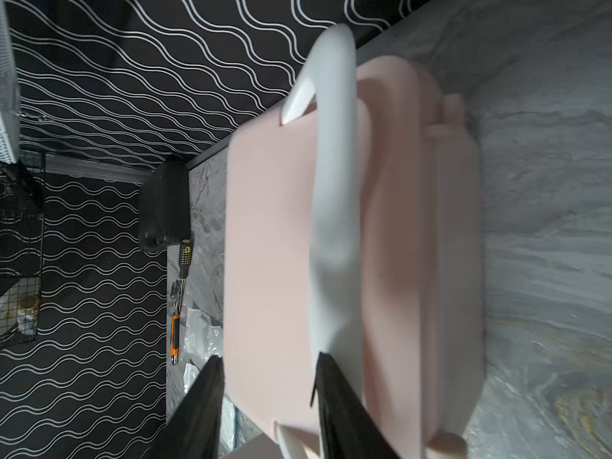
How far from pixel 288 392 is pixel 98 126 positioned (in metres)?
0.580

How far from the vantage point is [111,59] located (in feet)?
1.024

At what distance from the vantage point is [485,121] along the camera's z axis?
0.750 ft

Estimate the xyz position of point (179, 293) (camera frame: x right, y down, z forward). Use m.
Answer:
(-0.318, 0.148, 0.608)

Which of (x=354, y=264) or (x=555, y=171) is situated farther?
(x=555, y=171)

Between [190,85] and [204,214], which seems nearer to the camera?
[190,85]

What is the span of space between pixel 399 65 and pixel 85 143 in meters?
0.677

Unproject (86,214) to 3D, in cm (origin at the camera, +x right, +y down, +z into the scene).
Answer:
(-58.7, -3.6, 61.2)

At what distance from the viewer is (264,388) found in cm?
16.6

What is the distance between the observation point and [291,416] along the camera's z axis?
150 millimetres

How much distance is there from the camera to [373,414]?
12.2 cm

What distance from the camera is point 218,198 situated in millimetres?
499

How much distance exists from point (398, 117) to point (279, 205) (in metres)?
0.077

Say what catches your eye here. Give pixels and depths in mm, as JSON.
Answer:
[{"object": "pink kit", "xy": [266, 238], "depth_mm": 166}]

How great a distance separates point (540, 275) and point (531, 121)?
10.5 centimetres

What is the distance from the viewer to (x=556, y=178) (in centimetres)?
20.3

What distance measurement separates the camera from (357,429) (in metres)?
0.065

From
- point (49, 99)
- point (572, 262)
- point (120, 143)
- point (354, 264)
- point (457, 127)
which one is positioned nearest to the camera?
point (354, 264)
